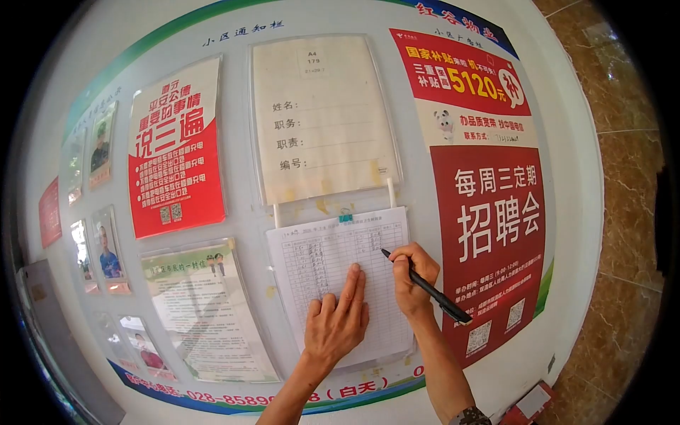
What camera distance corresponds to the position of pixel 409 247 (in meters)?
0.287

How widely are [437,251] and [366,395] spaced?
35.1cm

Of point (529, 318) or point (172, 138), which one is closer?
point (172, 138)

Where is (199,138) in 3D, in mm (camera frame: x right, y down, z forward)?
(-219, -128, 270)

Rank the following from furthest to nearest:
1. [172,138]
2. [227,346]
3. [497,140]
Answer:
[497,140] → [227,346] → [172,138]

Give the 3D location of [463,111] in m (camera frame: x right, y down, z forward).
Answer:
(0.245, -0.217, 0.338)

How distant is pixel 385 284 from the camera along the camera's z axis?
338 mm

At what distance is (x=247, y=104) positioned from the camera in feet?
0.922

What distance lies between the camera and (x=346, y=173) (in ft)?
1.029

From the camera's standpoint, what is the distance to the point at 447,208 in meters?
0.348

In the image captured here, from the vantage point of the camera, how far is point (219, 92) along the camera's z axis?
0.885ft

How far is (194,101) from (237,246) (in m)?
0.255

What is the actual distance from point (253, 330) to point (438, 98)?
0.532 meters

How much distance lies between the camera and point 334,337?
0.289 meters

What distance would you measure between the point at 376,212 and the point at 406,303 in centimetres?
14.4

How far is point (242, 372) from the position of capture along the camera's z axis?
31.6 cm

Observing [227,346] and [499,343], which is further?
[499,343]

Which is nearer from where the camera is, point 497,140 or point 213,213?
point 213,213

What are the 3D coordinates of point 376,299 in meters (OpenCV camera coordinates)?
(0.062, 0.130, 0.338)

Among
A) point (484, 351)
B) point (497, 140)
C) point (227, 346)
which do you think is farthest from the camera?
point (484, 351)

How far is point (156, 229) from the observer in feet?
0.883

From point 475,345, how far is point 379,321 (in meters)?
0.302

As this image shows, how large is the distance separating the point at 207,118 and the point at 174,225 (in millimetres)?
179
